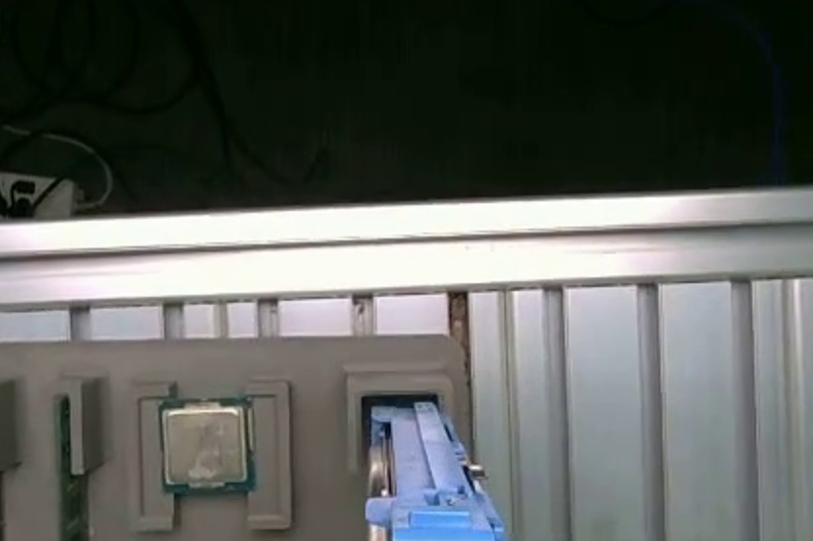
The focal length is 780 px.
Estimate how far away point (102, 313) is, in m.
0.325
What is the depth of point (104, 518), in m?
0.318
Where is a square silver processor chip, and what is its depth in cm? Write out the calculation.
Location: (206, 444)
Edges: (205, 404), (207, 492)
Size in pixels = √((207 - 205)² + (492 - 404)²) = 88 px
Real size ≈ 3.5 cm
Distance = focal length · real size / size in pixels = 780 · 3.5 / 88 = 31.0 cm
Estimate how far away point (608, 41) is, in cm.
116.2
